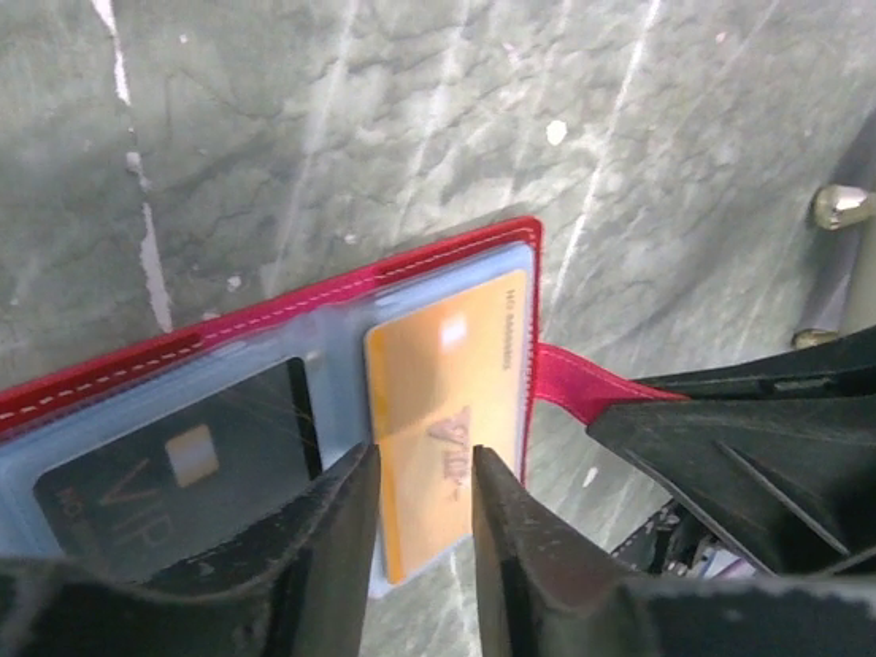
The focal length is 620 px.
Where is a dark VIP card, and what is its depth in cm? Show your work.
Position in the image: (153, 499)
Edge pixels: (59, 542), (312, 424)
Apparent size = √((312 - 59)² + (542 - 424)²) = 279 px
Actual size ≈ 5.3 cm
Depth = focal length × actual size / apparent size = 620 × 5.3 / 279 = 11.8 cm
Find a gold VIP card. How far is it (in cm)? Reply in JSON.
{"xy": [445, 365], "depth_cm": 16.0}
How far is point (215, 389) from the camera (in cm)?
12.2
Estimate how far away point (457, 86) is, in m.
0.145
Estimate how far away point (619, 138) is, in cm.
20.1
